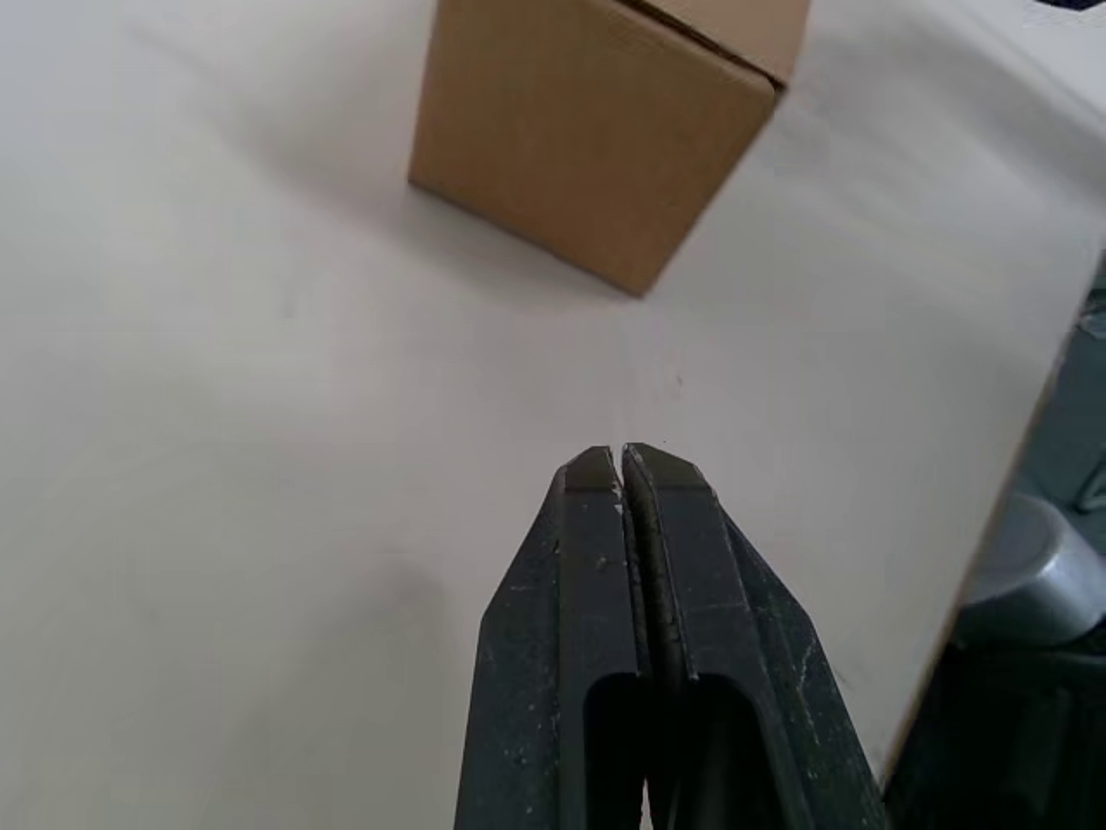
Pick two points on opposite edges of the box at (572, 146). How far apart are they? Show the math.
True span ≈ 7.4 cm
Edge pixels: (413, 146), (749, 146)
Span in pixels = 749 − 413 = 336 px
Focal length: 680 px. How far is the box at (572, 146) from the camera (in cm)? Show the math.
Depth = focal length × true span / span in pixels = 680 × 7.4 / 336 = 15.0 cm
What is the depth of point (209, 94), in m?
0.161
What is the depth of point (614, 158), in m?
0.144
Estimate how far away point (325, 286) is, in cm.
14.8
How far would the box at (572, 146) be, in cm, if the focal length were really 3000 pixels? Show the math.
Depth = focal length × true span / span in pixels = 3000 × 7.4 / 336 = 66.1 cm
